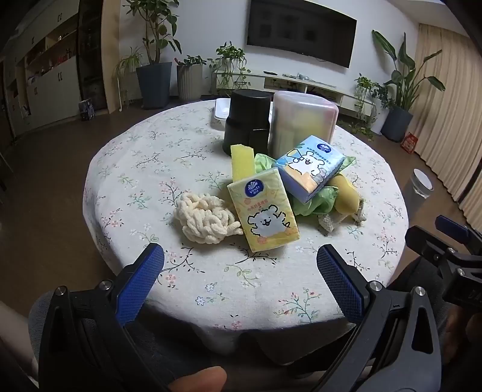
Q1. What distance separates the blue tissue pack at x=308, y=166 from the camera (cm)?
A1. 18.2 centimetres

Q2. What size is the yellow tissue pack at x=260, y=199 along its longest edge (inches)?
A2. 2.9 inches

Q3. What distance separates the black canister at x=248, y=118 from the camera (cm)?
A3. 28.5 centimetres

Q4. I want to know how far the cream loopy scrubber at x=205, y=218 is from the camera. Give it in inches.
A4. 7.0 inches

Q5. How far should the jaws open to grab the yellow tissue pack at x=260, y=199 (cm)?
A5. 5.0 centimetres

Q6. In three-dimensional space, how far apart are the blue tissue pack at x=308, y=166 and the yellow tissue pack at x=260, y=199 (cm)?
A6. 6.3 centimetres

